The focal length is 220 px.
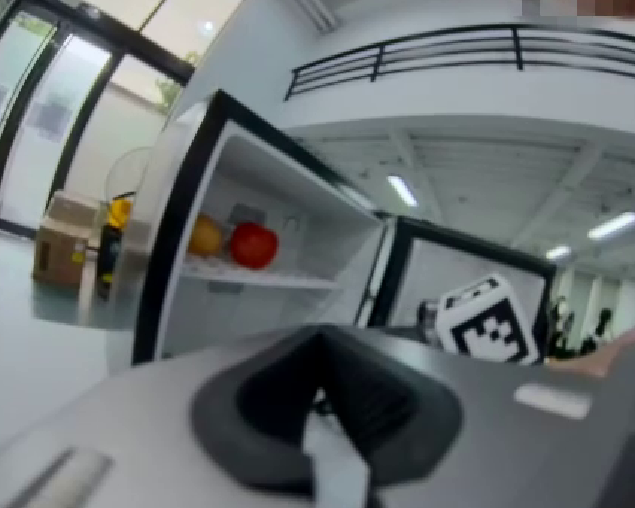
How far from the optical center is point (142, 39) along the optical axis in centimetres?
147.0

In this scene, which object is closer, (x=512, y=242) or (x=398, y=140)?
(x=398, y=140)

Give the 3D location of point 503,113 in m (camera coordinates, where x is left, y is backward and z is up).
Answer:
(-1.360, -1.141, 0.950)

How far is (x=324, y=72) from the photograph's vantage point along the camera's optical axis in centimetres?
249.3

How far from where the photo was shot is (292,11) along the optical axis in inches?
93.72

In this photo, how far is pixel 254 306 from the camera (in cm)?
52.6

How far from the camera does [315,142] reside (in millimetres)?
3127

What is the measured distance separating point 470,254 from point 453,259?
1.62 inches

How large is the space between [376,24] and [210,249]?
3.825 m

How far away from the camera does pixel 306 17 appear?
254.1cm

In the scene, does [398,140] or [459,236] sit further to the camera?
[398,140]

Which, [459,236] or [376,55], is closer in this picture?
[459,236]

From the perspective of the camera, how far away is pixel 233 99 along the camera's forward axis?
16.8cm

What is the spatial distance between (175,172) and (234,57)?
333.7cm

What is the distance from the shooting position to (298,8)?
236.0 centimetres

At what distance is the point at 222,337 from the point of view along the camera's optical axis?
0.482 m

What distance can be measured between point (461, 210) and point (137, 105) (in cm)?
532.0

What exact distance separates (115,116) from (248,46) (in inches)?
77.98

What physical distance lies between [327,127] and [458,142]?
4.844 ft

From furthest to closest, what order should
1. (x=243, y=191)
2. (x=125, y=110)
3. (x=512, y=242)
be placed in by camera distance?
1. (x=512, y=242)
2. (x=125, y=110)
3. (x=243, y=191)

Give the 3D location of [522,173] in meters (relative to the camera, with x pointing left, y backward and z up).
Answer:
(-2.487, -2.031, 0.863)

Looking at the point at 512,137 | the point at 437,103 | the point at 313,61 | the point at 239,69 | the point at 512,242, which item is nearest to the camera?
the point at 437,103

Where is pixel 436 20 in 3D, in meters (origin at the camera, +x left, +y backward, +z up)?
(-1.454, -1.595, 2.704)
